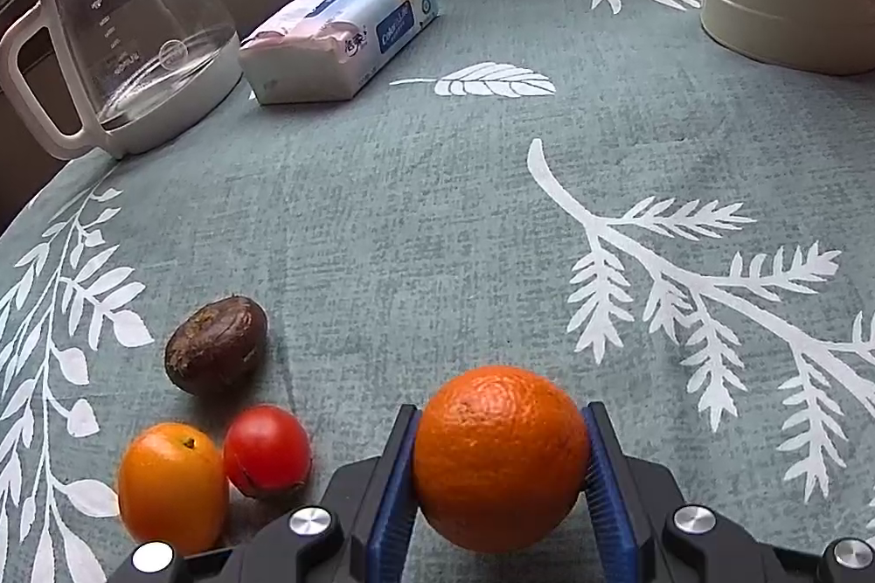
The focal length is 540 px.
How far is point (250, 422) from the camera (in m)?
0.14
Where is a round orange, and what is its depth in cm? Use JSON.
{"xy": [499, 440], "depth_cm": 9.3}
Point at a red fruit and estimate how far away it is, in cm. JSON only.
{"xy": [267, 444], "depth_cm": 13.5}
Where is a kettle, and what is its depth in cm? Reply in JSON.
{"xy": [145, 41], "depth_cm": 32.3}
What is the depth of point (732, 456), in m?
0.13
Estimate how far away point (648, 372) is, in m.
0.15
